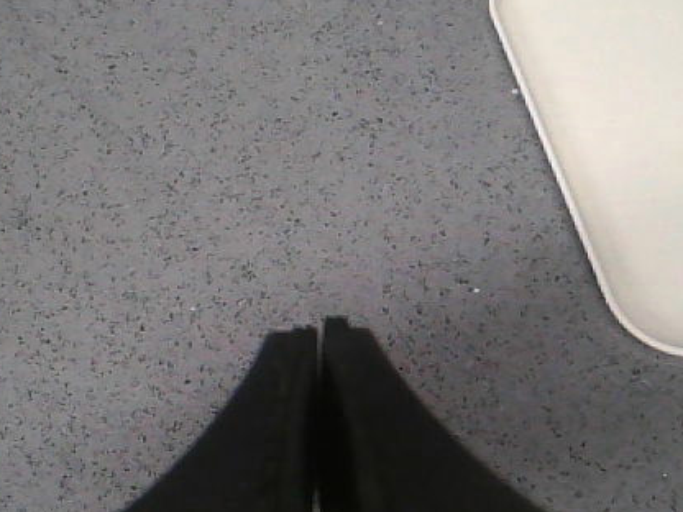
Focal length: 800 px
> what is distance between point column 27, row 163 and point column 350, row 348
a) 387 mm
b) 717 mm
a
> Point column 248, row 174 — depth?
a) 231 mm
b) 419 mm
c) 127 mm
b
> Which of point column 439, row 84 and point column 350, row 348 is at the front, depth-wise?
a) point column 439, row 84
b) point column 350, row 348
b
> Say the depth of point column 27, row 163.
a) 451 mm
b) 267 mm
a
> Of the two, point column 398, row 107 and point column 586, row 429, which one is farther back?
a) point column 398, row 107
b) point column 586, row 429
a
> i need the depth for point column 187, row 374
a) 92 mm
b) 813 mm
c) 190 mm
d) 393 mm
d
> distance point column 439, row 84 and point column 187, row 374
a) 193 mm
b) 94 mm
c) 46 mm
a
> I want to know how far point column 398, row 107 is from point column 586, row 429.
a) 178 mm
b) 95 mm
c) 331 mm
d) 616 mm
a
